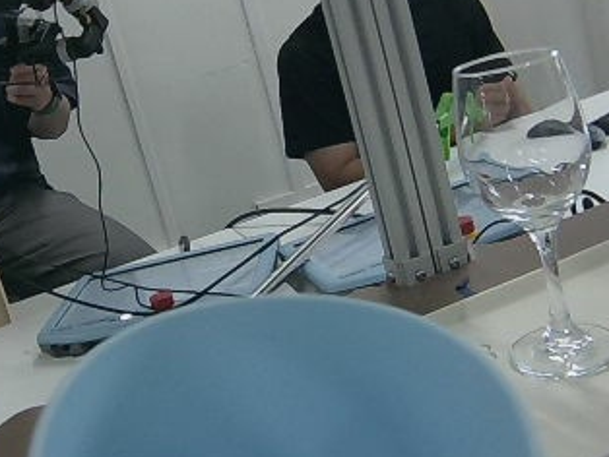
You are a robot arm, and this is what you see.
range to the point at 530,173: 0.55 m.
est. distance the point at 148,45 to the point at 307,142: 1.01 m.
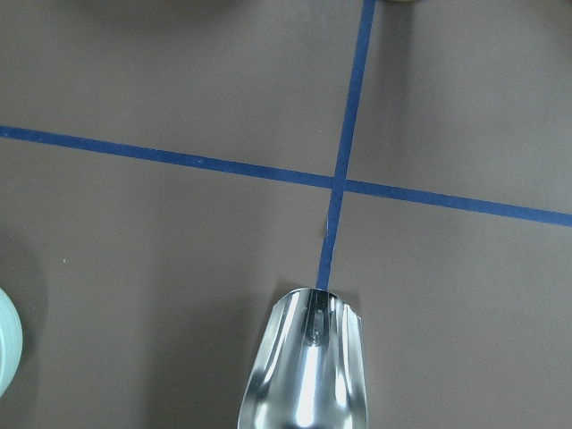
range to the point at 374,326: 0.34 m.
est. distance the point at 374,326 to the point at 80,99: 0.31 m.
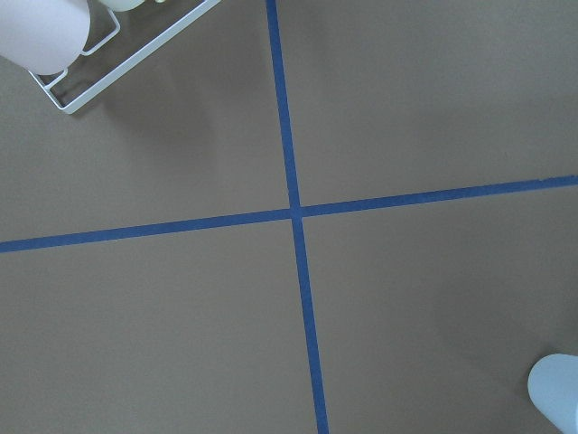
range to the point at 123,110: 0.40 m.
est. distance the point at 376,16 to the point at 123,110: 0.26 m.
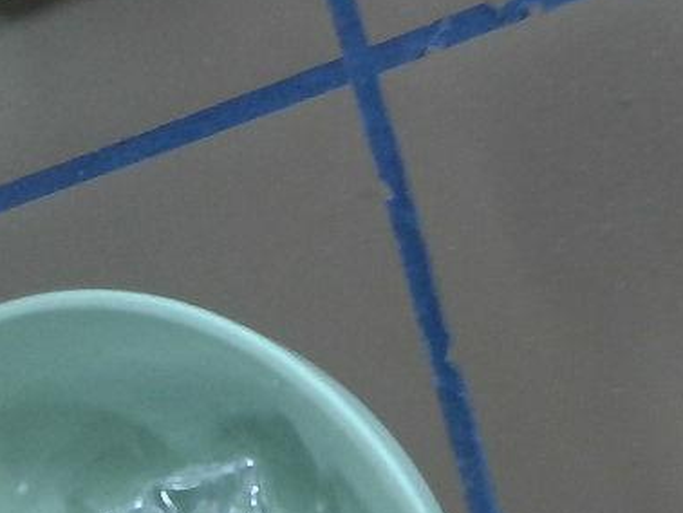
range to the point at 508,118: 0.27 m.
est. distance the point at 638,158 to the point at 570,165: 0.02 m.
